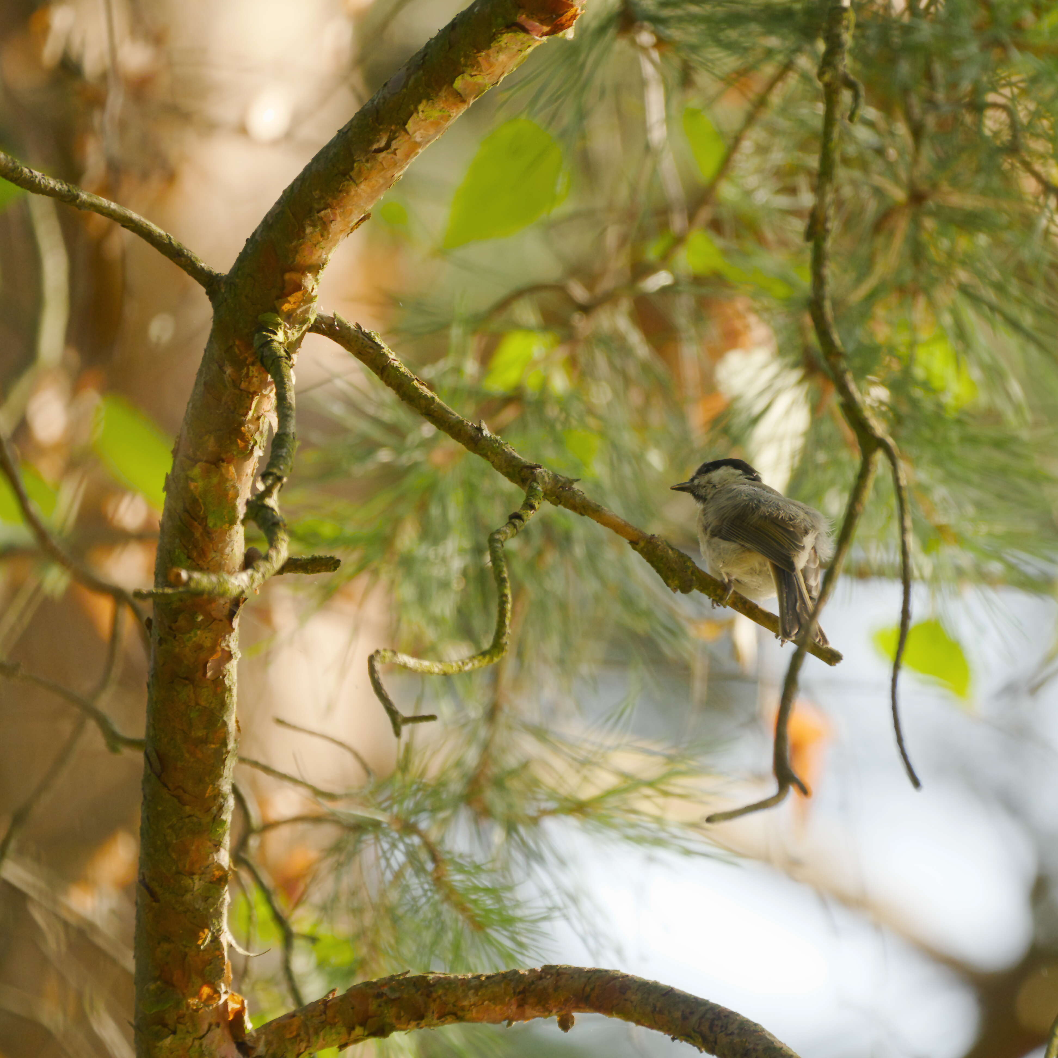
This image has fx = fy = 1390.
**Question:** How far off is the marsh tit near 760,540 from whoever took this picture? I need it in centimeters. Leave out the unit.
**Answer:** 79.3

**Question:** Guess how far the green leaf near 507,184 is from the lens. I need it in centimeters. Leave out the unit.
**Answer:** 79.3

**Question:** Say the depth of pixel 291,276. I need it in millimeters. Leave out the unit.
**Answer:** 513

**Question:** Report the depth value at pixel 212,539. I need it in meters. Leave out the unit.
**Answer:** 0.519

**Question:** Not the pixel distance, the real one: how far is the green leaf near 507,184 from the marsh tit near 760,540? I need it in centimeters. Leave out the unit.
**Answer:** 24.8

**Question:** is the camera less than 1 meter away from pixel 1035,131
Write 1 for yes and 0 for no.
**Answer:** 1

